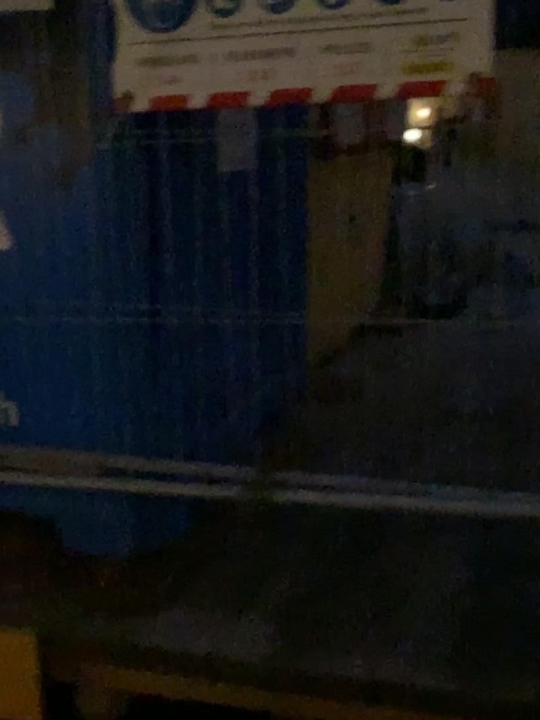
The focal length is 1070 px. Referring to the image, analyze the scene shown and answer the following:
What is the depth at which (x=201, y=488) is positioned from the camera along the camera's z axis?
192 centimetres

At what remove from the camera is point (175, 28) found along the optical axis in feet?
5.55

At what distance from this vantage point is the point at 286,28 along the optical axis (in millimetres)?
1649

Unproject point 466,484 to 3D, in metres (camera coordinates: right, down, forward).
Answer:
(0.51, 0.32, 2.83)

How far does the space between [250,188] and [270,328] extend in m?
0.41

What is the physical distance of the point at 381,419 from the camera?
10.3 feet

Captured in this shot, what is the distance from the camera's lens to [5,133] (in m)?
1.91

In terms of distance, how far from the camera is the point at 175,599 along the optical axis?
6.79 ft

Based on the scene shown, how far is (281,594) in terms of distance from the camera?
6.86 ft

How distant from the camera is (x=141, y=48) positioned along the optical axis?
172cm

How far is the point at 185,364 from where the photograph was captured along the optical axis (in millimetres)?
2180

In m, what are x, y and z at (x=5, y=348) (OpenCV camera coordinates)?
(-0.50, -0.02, 2.00)

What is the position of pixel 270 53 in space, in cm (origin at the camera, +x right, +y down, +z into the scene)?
(0, -47, 166)
